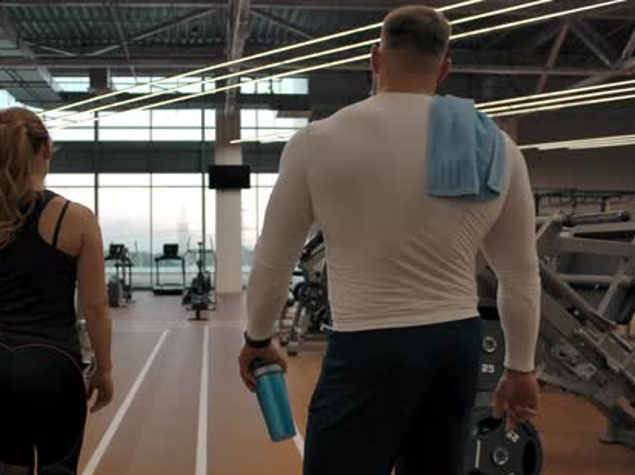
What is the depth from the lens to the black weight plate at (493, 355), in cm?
337.7
